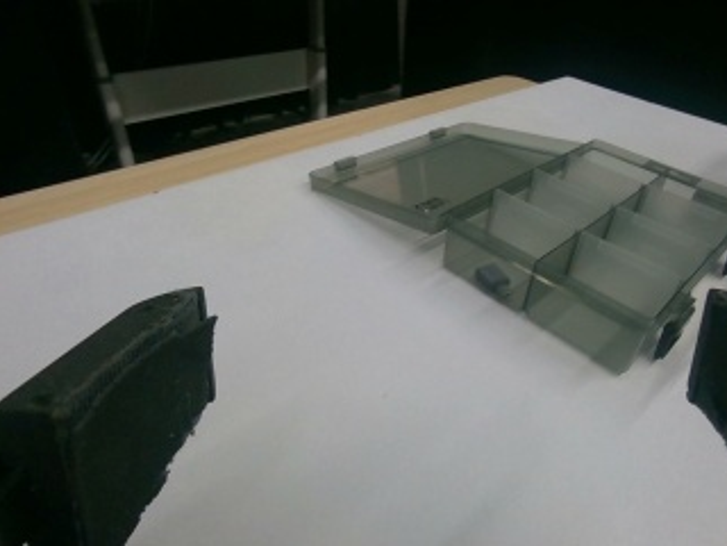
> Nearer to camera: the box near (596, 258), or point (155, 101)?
The box near (596, 258).
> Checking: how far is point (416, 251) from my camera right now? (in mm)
328 millimeters.
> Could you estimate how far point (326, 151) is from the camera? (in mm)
451 millimeters.
